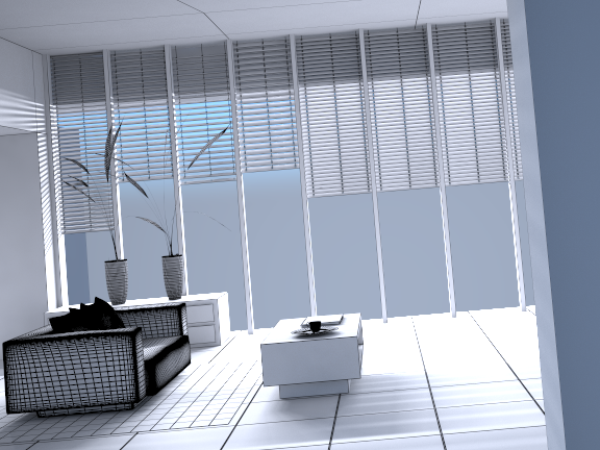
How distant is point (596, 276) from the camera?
127 inches

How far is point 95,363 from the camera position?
6.36 meters

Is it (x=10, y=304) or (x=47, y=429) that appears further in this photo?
(x=10, y=304)

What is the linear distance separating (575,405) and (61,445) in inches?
137

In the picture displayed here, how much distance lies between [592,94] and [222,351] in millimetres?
5967

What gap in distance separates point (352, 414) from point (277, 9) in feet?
13.2

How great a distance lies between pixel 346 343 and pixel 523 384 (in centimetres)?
119

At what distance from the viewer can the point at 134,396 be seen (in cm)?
635

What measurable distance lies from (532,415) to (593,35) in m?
2.69

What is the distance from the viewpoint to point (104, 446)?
18.3 ft

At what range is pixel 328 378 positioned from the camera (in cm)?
623

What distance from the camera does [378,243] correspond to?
9.46m

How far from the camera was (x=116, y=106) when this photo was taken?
978cm

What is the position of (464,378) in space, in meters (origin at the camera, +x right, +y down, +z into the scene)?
(1.14, 1.06, 6.40)

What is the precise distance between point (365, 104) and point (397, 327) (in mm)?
2292

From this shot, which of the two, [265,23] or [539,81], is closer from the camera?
[539,81]

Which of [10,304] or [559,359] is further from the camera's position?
[10,304]

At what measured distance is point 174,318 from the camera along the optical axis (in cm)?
774

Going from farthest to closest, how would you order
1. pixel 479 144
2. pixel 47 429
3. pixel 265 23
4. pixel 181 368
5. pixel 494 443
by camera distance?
pixel 479 144, pixel 265 23, pixel 181 368, pixel 47 429, pixel 494 443

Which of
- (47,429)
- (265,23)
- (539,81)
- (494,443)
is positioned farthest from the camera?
(265,23)

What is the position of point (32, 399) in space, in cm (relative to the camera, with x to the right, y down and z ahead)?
(-176, 114, 640)

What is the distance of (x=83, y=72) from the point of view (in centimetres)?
979

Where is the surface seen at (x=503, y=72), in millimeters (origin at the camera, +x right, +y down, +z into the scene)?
(2108, -1577, 9290)
